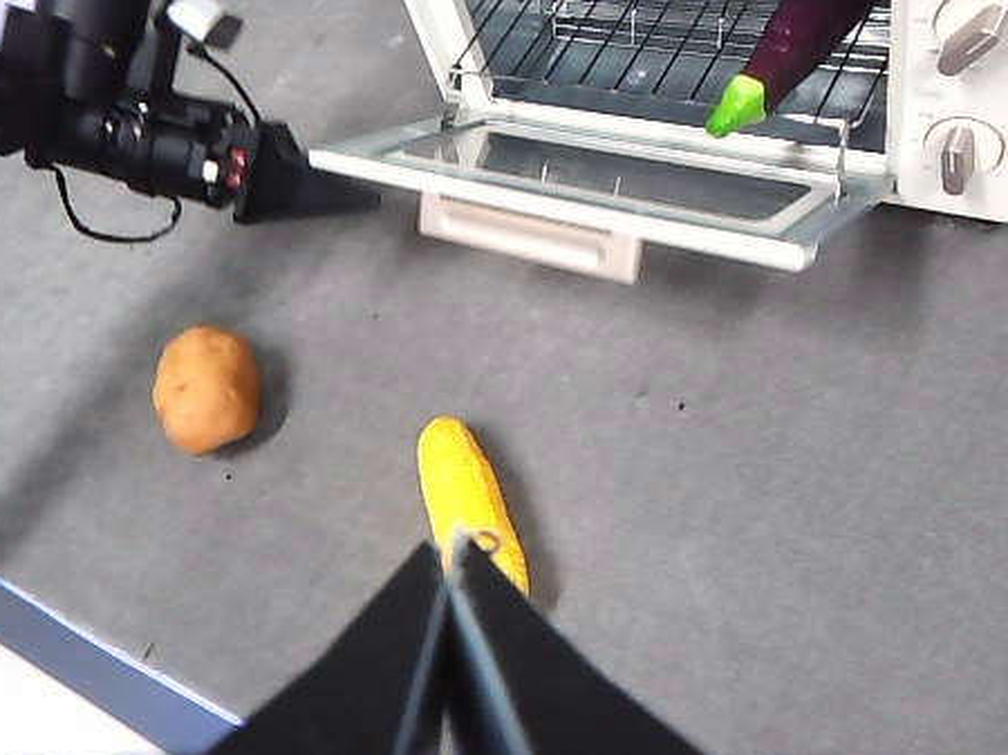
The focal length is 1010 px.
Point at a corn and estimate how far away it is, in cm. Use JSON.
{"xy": [462, 496], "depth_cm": 52.2}
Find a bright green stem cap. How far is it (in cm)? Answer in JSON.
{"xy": [740, 106], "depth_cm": 52.7}
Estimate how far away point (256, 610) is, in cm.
57.0
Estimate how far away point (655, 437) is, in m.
0.555
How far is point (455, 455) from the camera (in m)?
0.540
